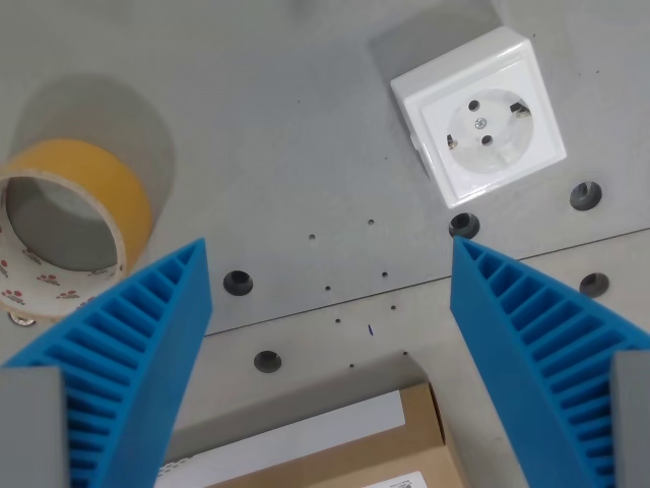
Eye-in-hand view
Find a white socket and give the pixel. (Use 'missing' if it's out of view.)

(479, 115)

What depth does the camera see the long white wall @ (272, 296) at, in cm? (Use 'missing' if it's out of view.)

missing

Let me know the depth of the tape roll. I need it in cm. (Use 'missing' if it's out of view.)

Roughly 35.7 cm.

